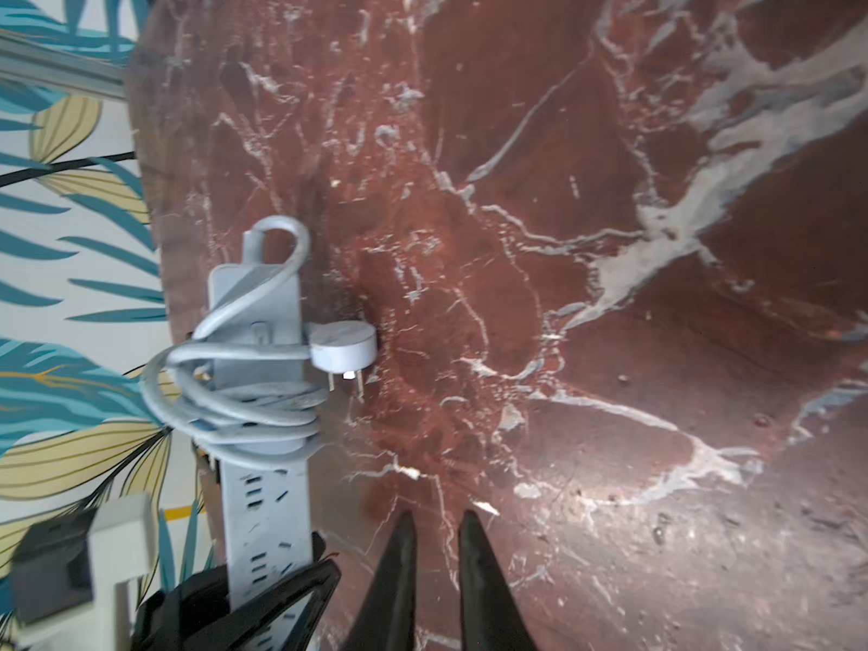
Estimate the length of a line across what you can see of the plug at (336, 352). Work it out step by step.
Real span ~ 3.5 cm
Opposite edges: (309, 344), (371, 364)
Span in the image = sqrt((371 - 309)**2 + (364 - 344)**2) = 65 px
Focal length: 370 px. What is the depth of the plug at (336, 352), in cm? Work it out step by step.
Distance = focal length * real span / span in the image = 370 * 3.5 / 65 = 19.9 cm
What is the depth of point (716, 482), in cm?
12.0
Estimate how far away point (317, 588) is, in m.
0.216
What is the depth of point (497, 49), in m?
0.145
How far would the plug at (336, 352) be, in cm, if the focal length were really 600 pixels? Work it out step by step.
Distance = focal length * real span / span in the image = 600 * 3.5 / 65 = 32.3 cm
